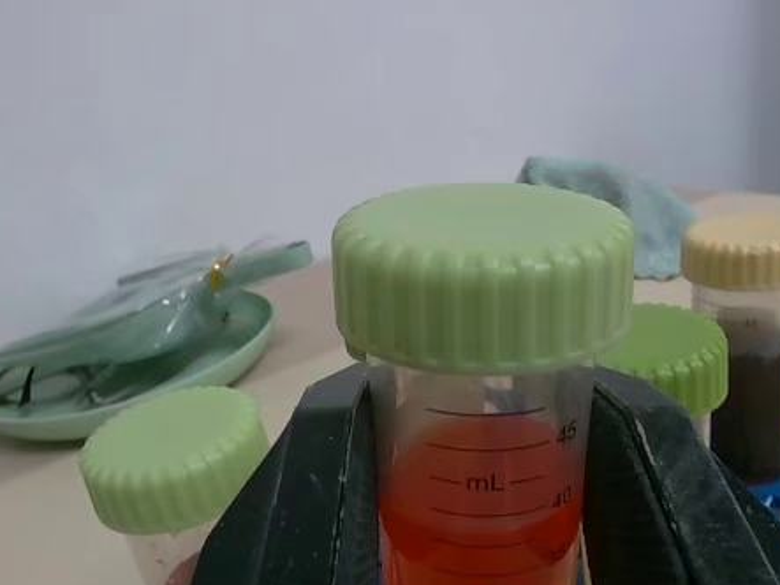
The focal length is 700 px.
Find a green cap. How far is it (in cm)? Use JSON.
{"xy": [462, 279], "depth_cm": 6.5}
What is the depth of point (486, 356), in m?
0.067
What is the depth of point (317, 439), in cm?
7.6
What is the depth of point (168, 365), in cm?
43.0
